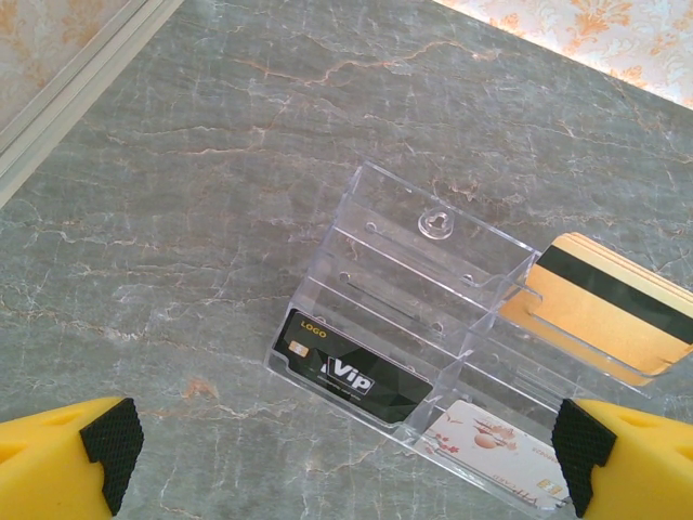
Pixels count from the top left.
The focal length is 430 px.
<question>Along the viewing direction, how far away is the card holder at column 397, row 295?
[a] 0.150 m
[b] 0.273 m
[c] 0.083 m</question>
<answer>[b] 0.273 m</answer>
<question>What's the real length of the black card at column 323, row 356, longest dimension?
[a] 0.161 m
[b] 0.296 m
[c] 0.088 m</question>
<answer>[c] 0.088 m</answer>
